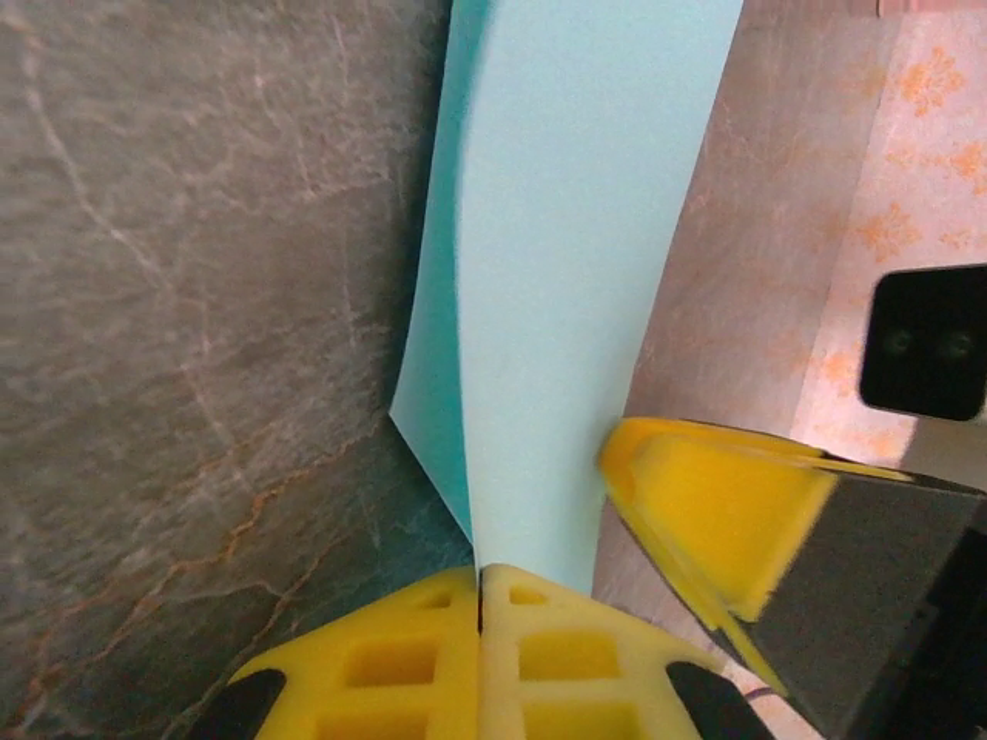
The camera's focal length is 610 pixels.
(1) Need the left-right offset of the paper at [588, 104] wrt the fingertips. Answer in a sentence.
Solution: The lateral offset of the paper at [588, 104] from the gripper fingertips is 0.016 m right.
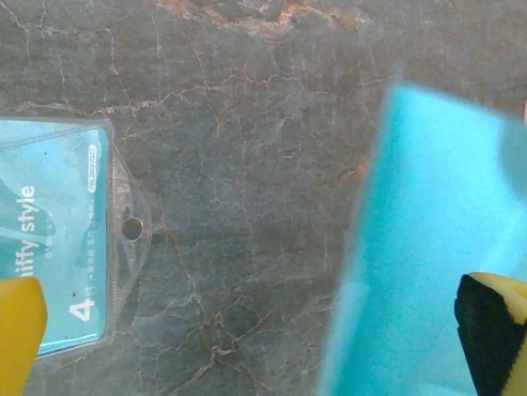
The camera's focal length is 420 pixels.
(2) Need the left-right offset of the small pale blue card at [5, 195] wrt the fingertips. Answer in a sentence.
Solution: The lateral offset of the small pale blue card at [5, 195] from the gripper fingertips is 0.080 m left.
